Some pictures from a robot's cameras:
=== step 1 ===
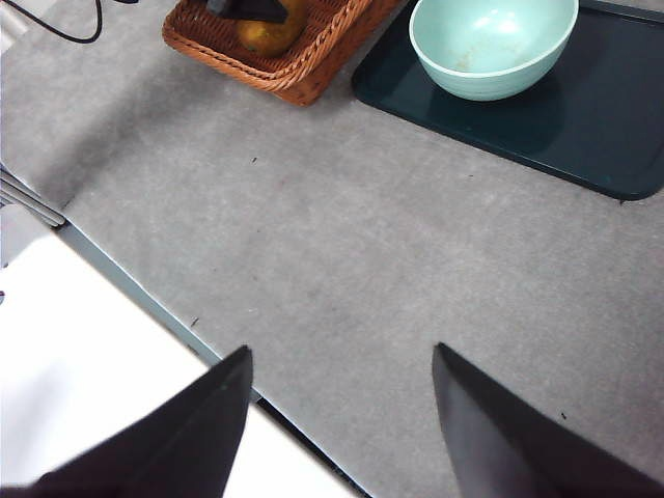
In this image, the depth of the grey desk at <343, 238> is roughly 37cm.
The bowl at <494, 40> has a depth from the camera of 40cm.
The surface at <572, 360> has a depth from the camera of 29cm.
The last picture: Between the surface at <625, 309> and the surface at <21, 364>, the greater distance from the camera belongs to the surface at <21, 364>.
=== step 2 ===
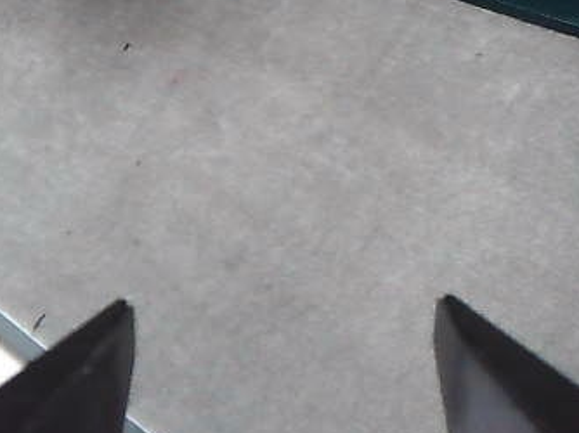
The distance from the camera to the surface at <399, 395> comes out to 32cm.
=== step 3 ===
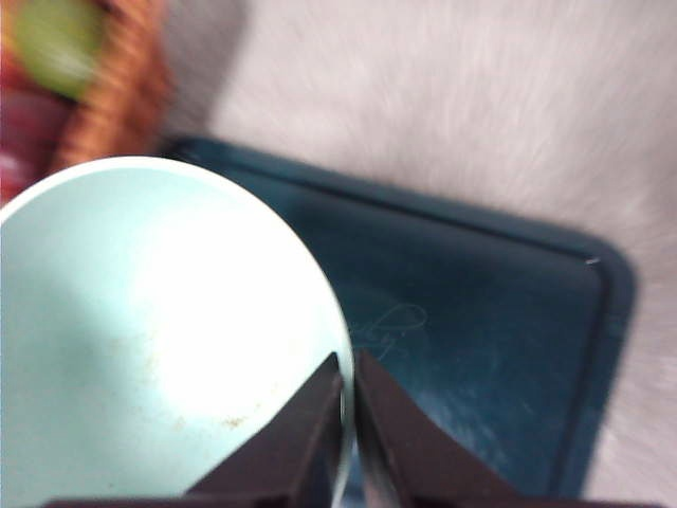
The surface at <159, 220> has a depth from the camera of 16cm.
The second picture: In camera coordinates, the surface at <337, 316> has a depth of 34cm.
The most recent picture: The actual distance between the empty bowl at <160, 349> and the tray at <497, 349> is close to 15cm.
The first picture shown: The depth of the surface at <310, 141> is 43cm.
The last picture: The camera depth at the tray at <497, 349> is 23cm.
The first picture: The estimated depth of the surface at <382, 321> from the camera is 34cm.
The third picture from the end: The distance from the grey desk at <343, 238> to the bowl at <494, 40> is 22cm.
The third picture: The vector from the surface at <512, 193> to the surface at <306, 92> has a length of 13cm.
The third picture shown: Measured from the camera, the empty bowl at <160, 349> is 18cm away.
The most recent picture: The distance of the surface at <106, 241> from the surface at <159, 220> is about 2cm.
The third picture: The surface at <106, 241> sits 16cm from the camera.
